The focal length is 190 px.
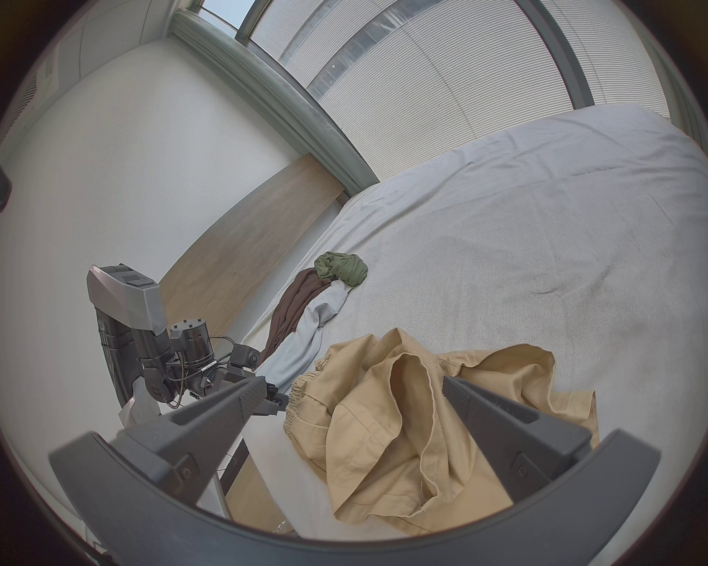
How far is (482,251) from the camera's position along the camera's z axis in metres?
0.31

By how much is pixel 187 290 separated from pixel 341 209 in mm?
1058

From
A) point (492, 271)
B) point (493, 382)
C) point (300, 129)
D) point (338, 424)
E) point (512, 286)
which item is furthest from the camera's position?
point (300, 129)

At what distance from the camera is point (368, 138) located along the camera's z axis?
1072 mm

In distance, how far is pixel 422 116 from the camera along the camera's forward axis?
2.723ft

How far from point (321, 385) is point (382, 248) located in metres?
0.44

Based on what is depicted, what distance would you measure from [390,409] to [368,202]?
40.05 inches

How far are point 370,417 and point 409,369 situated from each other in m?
0.07

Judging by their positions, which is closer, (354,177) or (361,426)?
(361,426)

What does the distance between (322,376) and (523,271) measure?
1.053ft

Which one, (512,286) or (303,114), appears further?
(303,114)

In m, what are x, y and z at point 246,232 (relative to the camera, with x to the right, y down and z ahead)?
(-0.564, -0.272, 0.913)

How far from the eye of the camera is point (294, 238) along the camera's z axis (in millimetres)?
1079

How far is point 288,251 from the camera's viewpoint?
1093 mm

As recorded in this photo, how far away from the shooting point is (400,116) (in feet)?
2.89

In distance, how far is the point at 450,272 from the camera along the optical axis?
33.2 centimetres

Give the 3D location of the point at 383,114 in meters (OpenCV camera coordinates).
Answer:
(0.182, -1.018, 0.911)

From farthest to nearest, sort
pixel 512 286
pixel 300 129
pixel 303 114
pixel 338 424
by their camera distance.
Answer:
1. pixel 300 129
2. pixel 303 114
3. pixel 512 286
4. pixel 338 424

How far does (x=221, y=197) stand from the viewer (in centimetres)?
88.2

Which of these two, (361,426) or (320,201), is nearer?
(361,426)

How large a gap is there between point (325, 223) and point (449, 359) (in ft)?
4.12

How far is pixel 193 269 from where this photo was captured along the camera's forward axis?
0.74 metres

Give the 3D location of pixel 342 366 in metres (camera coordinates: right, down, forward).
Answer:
(-0.015, 0.106, 0.236)
